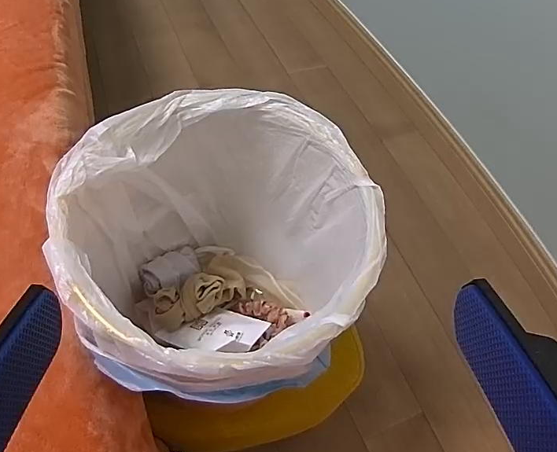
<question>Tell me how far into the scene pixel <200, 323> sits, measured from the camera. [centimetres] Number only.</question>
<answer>51.0</answer>
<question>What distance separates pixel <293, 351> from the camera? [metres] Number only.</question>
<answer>0.302</answer>
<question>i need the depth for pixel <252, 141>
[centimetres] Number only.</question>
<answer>45.6</answer>
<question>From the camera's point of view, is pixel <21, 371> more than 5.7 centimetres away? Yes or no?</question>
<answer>Yes</answer>
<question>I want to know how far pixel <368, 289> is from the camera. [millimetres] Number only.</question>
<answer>336</answer>
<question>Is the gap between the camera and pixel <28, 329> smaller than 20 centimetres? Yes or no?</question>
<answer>Yes</answer>
